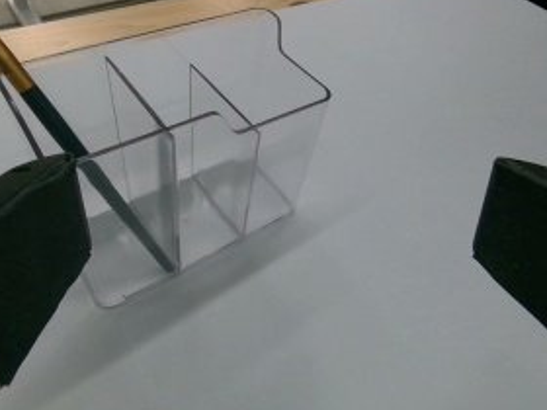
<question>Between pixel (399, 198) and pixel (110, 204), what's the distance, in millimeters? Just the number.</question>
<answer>195</answer>
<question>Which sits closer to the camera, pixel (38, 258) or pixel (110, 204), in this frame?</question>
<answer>pixel (38, 258)</answer>
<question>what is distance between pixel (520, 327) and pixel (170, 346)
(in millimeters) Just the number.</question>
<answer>186</answer>
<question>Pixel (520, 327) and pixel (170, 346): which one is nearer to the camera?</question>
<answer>pixel (170, 346)</answer>
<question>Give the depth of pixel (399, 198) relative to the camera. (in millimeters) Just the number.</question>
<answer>284</answer>
